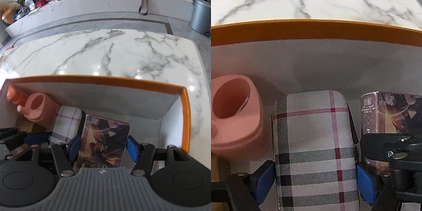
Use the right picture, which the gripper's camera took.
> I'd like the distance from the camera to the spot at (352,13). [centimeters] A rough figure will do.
29 centimeters
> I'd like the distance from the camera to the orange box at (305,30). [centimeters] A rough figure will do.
12 centimeters
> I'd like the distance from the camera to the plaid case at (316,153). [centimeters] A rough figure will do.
13 centimeters
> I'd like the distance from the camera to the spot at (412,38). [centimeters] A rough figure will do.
13 centimeters
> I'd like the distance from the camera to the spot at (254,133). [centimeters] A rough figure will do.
12 centimeters
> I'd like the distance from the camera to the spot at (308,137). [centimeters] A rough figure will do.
14 centimeters
